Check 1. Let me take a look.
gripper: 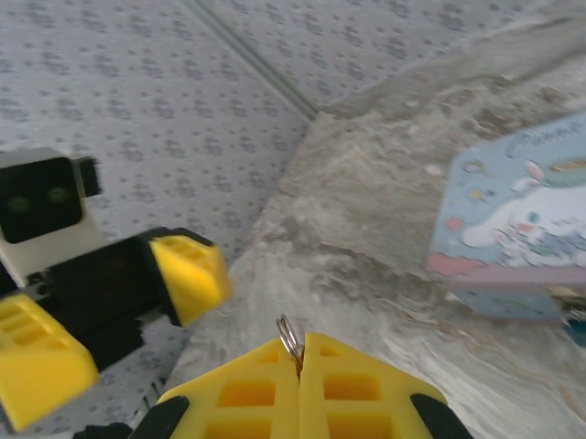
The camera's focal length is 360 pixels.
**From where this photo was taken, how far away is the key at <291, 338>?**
8.8 cm

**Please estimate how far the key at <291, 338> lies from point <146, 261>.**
16.9 cm

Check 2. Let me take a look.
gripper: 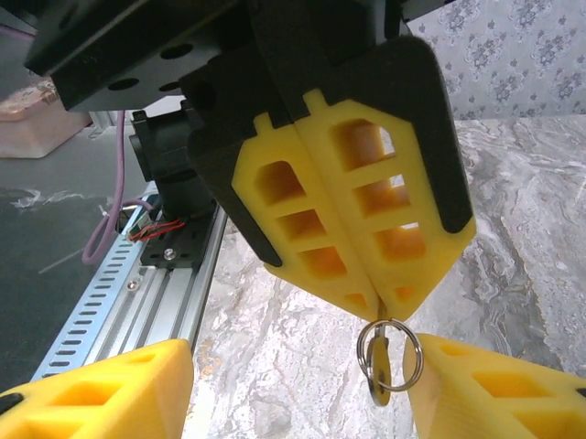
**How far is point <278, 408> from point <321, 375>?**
4.3 cm

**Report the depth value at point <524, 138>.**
57.6 cm

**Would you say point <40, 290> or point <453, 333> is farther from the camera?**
point <40, 290>

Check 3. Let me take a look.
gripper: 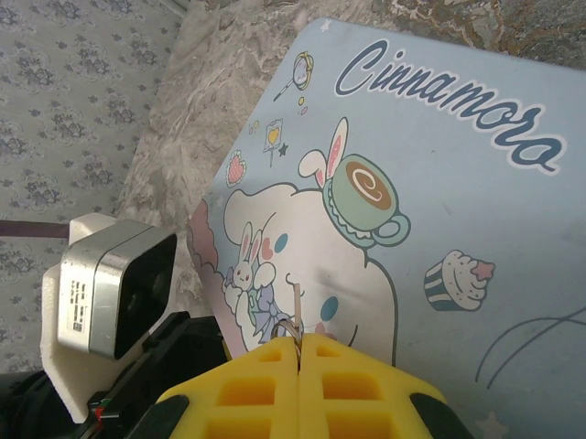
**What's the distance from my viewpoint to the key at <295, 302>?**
11.7 cm

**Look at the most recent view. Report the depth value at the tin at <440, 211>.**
9.5 cm

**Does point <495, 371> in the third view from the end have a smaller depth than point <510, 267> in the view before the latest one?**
yep

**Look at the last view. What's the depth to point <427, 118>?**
10.6 cm

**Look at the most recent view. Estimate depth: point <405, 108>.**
11.3 cm

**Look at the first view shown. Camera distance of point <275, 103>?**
90.3 cm

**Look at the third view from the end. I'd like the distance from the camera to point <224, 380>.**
7.0 cm

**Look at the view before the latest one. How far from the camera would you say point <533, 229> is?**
40.9 cm

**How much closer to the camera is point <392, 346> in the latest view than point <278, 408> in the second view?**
18.0 cm

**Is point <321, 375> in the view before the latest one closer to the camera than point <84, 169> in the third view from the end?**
nope

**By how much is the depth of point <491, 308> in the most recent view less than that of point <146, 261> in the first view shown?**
14.8 cm

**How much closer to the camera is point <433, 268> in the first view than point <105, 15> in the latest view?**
32.8 cm

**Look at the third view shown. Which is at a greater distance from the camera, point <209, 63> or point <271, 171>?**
point <209, 63>

